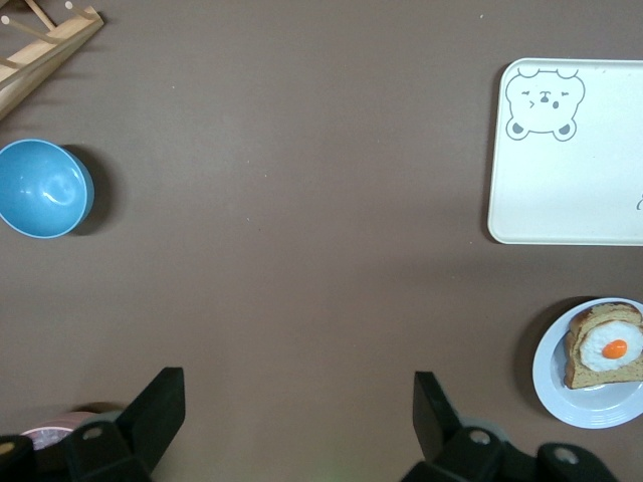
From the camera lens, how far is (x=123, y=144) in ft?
1.881

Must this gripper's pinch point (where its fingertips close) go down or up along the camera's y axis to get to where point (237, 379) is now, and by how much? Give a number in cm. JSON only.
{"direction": "down", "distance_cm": 15.8}

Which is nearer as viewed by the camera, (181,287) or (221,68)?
(221,68)

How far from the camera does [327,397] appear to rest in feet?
2.116

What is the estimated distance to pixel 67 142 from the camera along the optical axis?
572 millimetres

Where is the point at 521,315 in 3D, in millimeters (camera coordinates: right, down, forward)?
(317, 113, 622)

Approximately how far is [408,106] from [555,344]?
0.430 m

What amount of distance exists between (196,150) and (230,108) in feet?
0.259

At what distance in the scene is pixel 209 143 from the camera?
0.574 m

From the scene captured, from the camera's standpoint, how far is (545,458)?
9.5 cm

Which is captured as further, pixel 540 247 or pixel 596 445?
pixel 596 445

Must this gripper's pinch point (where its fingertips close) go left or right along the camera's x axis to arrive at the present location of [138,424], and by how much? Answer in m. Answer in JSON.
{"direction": "left", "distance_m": 0.045}

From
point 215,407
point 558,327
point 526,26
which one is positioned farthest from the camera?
point 215,407

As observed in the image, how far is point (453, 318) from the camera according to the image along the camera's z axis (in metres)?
0.623

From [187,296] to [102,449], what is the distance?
54.0cm

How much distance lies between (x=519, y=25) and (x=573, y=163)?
214mm

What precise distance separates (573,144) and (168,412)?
0.645 m

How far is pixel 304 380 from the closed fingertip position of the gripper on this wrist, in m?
0.502

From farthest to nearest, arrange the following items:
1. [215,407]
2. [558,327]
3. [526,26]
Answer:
[215,407]
[558,327]
[526,26]

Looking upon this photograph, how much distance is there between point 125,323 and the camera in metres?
0.622

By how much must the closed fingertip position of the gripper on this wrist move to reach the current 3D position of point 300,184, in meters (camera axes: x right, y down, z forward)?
(-0.025, -0.154, 0.421)

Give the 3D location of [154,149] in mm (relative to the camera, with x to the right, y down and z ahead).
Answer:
(-253, -143, 575)

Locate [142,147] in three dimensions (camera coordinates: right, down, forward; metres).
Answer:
(-0.271, -0.146, 0.574)

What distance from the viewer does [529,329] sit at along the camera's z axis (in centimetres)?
62.6

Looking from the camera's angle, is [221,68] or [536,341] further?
[536,341]

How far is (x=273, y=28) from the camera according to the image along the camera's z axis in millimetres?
547

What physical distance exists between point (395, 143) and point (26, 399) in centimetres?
72.8
